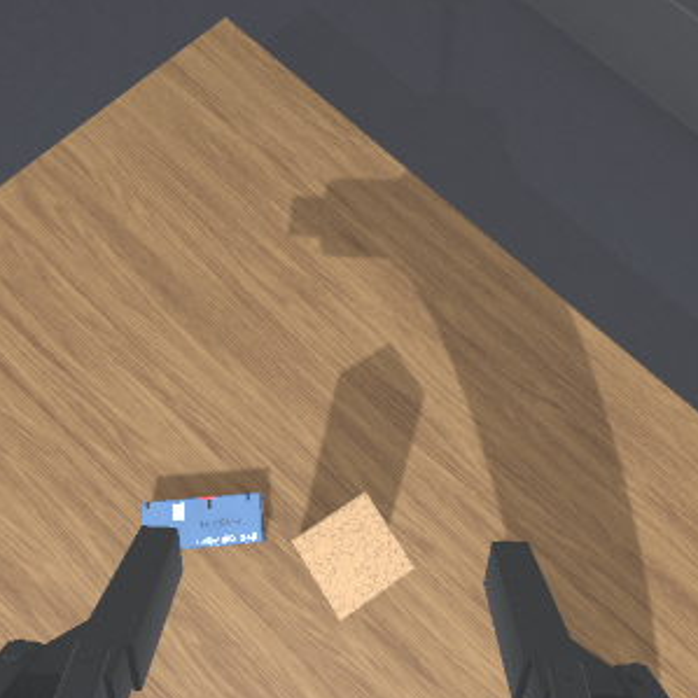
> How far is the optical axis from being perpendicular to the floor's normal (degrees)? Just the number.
71
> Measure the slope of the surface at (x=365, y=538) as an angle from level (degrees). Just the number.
0
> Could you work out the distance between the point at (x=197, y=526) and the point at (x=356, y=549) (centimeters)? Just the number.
16.9
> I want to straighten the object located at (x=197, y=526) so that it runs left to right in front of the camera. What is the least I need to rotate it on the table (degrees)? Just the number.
5
